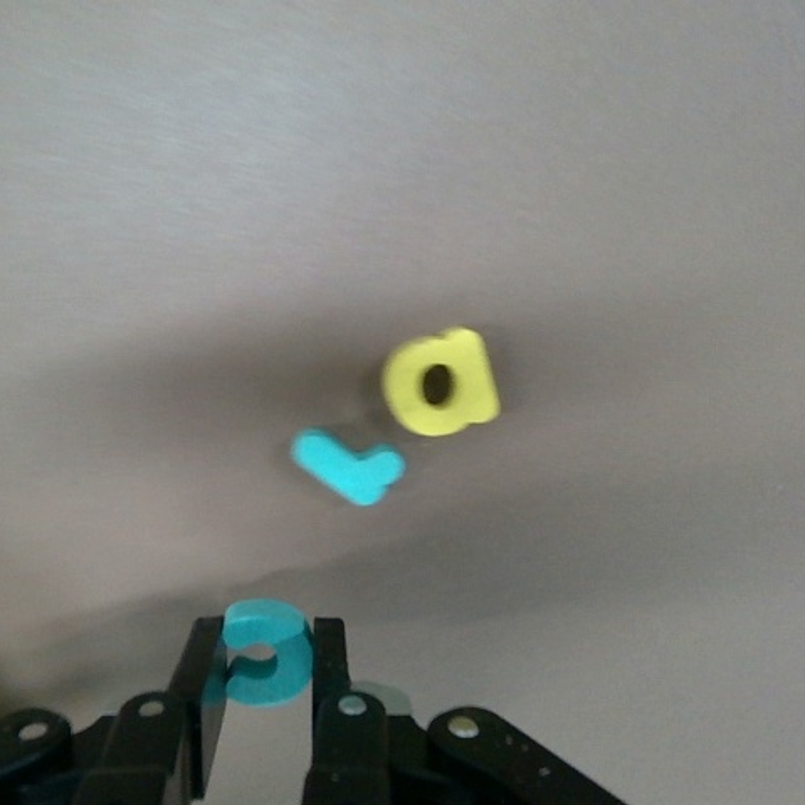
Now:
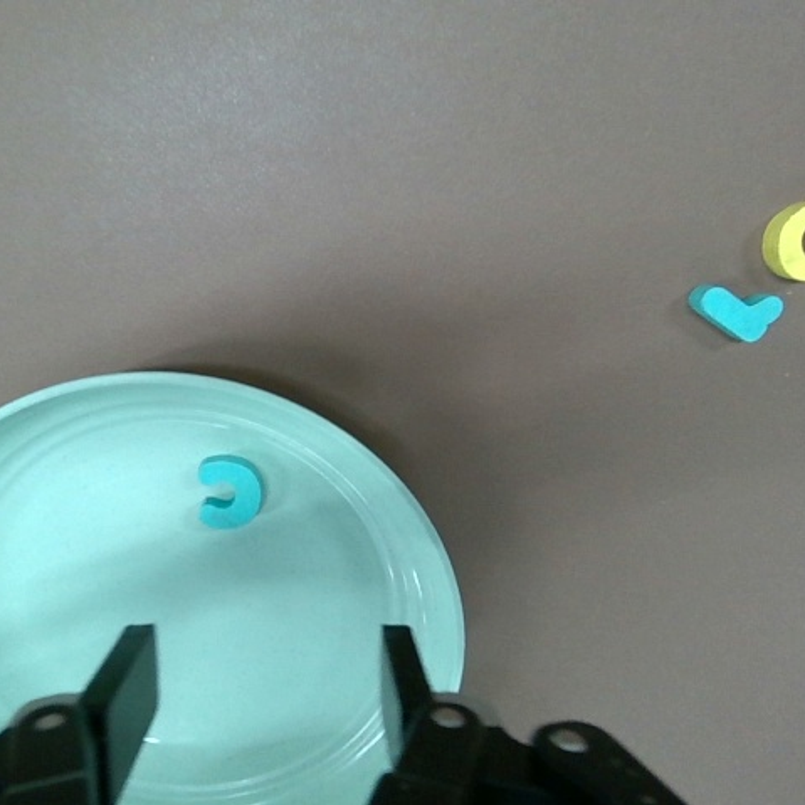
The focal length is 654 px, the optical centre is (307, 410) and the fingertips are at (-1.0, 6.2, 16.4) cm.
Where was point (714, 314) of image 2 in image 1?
[317, 468]
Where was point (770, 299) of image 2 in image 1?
[386, 455]
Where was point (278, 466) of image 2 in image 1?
out of view
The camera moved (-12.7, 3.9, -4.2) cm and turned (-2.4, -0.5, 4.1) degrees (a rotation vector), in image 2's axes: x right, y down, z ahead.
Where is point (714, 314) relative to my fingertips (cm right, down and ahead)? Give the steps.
In image 1: (317, 468)
Lens distortion: small
With the camera's turn undone = (317, 468) rotated by (2.4, 0.5, -4.1) degrees = (326, 439)
Parallax in x = 326 - 714 = -388 px
Pixels from centre = 326 - 307 = 19 px
Depth = (focal length × move right - pixels from centre × move ahead) / parallax = (654 × (-12.7) - 19 × (-4.2)) / (-388) = (-8305.8 - (-79.8)) / (-388) = -8226 / (-388) = 21.2 cm
Right of the camera = (x - centre x) × depth / focal length = (714 - 307) × 21.2 / 654 = 13.2 cm
Down from the camera = (y - centre y) × depth / focal length = (314 - 410) × 21.2 / 654 = -3.1 cm
From the fingertips = (right, down, depth) - fingertips = (13.2, -3.1, 21.2) - (-1.0, 6.2, 16.4) = (14.2, -9.3, 4.8) cm
Between the fingers? no
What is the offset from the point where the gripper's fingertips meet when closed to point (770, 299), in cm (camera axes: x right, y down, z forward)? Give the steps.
In image 1: (386, 455)
Lens distortion: small
With the camera's turn undone = (386, 455) rotated by (2.4, 0.5, -4.1) degrees = (394, 422)
Parallax in x = 394 - 770 = -376 px
Pixels from centre = 394 - 307 = 87 px
Depth = (focal length × move right - pixels from centre × move ahead) / parallax = (654 × (-12.7) - 87 × (-4.2)) / (-376) = (-8305.8 - (-365.4)) / (-376) = -7940.4 / (-376) = 21.1 cm
Right of the camera ≈ 15.1 cm
Down from the camera ≈ -3.6 cm
From the fingertips = (right, down, depth) - fingertips = (15.1, -3.6, 21.1) - (-1.0, 6.2, 16.4) = (16.1, -9.8, 4.7) cm
Between the fingers? no
